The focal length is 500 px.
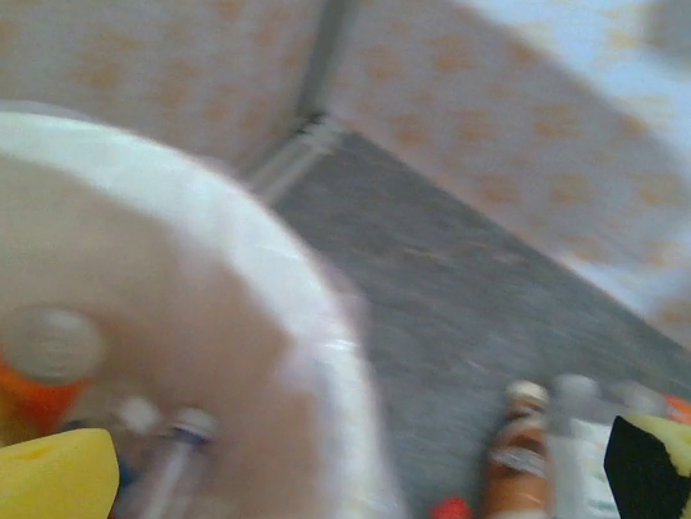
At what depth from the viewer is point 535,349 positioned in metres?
0.60

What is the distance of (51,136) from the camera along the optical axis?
221 millimetres

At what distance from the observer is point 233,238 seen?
0.24 metres

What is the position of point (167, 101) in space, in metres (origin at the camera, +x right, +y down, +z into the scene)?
(-0.158, -0.141, 0.448)

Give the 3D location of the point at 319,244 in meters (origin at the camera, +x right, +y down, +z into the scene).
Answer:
(-0.030, -0.017, 0.590)

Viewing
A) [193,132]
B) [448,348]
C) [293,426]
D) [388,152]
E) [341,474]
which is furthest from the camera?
[388,152]

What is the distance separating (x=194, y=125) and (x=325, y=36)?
0.22 m

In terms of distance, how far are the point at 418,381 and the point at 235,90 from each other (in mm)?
370

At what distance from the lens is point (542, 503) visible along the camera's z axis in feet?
1.44

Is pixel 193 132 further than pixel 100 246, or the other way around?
pixel 193 132

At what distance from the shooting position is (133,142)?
22.3cm

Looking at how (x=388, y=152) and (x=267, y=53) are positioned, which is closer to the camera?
(x=267, y=53)

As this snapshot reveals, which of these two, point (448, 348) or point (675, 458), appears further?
point (448, 348)

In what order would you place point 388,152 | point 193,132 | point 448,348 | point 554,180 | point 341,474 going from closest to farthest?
point 341,474
point 193,132
point 448,348
point 554,180
point 388,152

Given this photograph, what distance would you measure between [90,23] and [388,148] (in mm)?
447

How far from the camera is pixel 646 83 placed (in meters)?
0.50

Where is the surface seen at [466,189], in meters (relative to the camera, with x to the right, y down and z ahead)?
(0.169, -0.097, 0.694)

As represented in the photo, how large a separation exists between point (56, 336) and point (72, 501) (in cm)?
26.5

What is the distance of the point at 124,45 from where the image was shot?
35.9 cm

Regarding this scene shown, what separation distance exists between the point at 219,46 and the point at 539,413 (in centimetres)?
47.8

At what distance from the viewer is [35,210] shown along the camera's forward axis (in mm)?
251

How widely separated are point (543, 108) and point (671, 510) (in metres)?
0.57

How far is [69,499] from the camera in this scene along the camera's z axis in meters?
0.08
